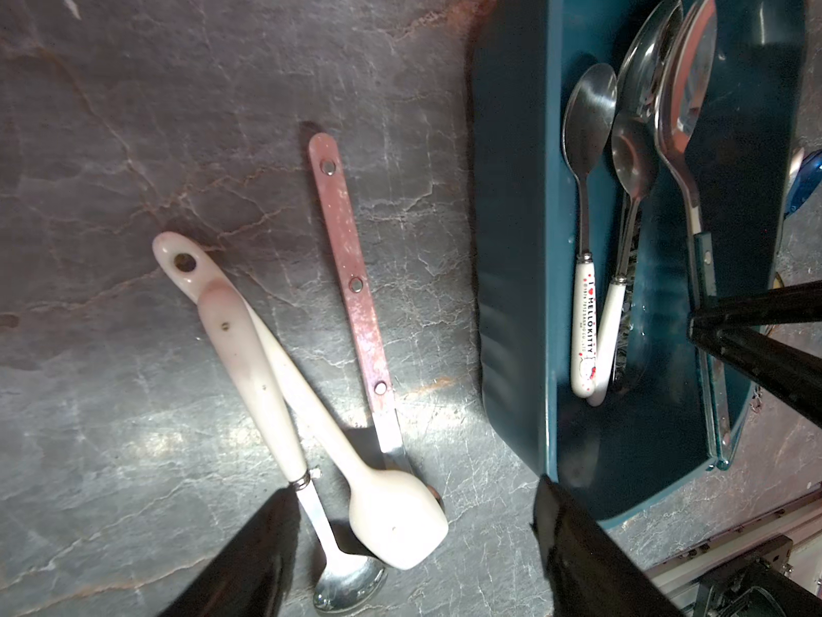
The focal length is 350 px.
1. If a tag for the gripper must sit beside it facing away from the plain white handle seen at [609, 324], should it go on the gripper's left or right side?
left
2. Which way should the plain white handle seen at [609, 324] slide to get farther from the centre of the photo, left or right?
right
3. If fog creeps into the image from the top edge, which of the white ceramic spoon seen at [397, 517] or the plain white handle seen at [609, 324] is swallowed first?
the plain white handle
